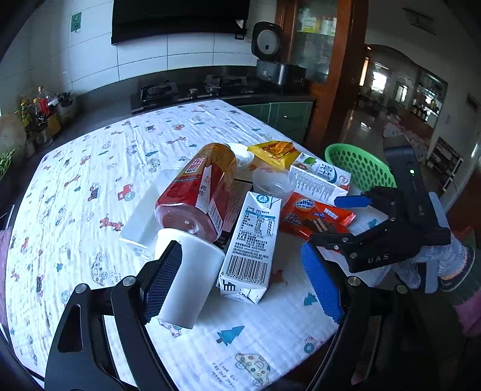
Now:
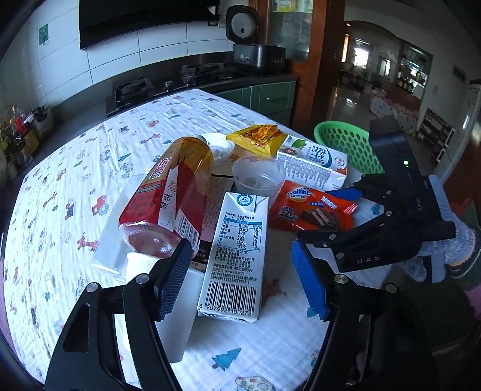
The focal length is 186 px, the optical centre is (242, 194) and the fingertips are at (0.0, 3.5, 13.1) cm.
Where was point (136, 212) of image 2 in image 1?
[176, 195]
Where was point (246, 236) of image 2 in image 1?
[262, 225]
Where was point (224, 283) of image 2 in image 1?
[243, 257]
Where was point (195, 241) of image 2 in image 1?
[219, 227]
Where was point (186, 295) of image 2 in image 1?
[207, 268]
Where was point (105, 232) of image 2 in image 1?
[135, 214]
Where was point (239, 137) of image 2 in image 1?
[259, 149]
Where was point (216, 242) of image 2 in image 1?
[238, 227]
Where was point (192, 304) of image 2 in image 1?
[210, 277]
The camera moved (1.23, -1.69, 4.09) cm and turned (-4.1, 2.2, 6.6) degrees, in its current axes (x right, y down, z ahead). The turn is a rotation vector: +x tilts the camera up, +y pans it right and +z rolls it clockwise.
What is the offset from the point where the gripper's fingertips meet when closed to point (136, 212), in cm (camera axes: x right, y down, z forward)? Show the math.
Same point in image 1: (176, 195)
Lens distortion: too large to triangulate
Depth by eye: about 12.8 cm
Right of the camera: about -8.2 cm
Down from the camera: about 1.4 cm
Offset = (right, down, depth) - fingertips = (-8.2, 1.4, 12.8) - (0.0, 3.5, 13.1) = (-8.2, -2.1, -0.3) cm
Between the fingers? no
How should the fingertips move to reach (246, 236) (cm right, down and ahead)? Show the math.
Same point in image 1: (262, 225)
Lens distortion: small
With the camera's turn undone = (262, 225) rotated by (4.1, -2.2, -6.6) degrees = (257, 209)
Disparity in y = 209 - 236 = -27 px
Pixels from centre = 209 - 194 = 15 px
Depth = (focal length * move down - pixels from centre * move ahead) / disparity = (186 * (-1.69) - 15 * 4.09) / (-27) = (-314.34 - 61.35) / (-27) = -375.69 / (-27) = 13.9 cm
Right of the camera = (x - centre x) * depth / focal length = (246 - 242) * 13.9 / 186 = 0.3 cm
Down from the camera = (y - centre y) * depth / focal length = (236 - 194) * 13.9 / 186 = 3.1 cm
Offset = (right, down, depth) - fingertips = (0.3, 3.1, 13.9) - (0.0, 3.5, 13.1) = (0.3, -0.4, 0.8) cm
Between the fingers? maybe
